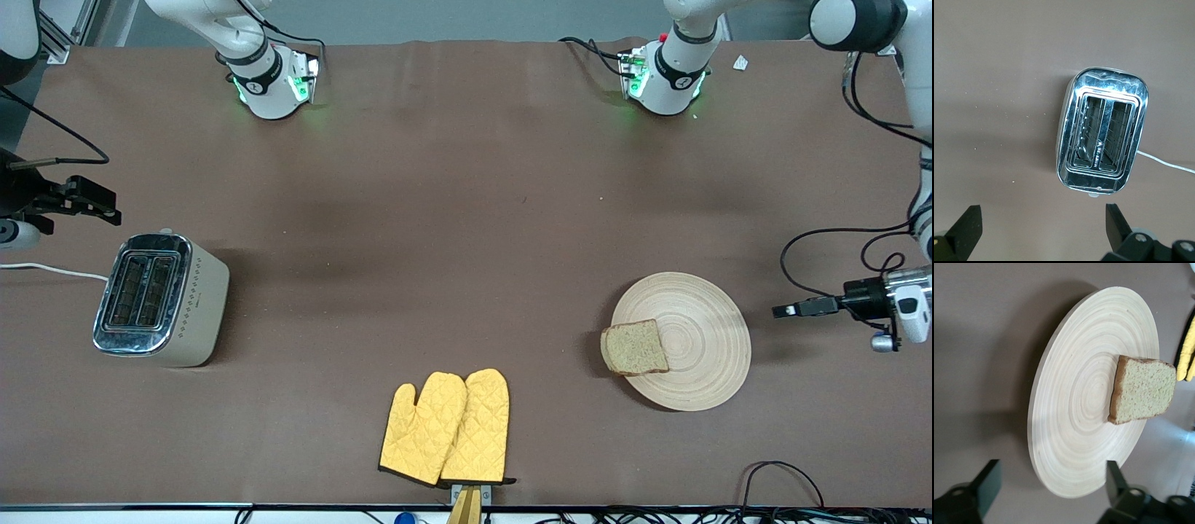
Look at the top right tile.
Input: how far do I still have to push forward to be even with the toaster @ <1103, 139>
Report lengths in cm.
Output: 24.7
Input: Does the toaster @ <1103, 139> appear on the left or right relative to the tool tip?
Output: right
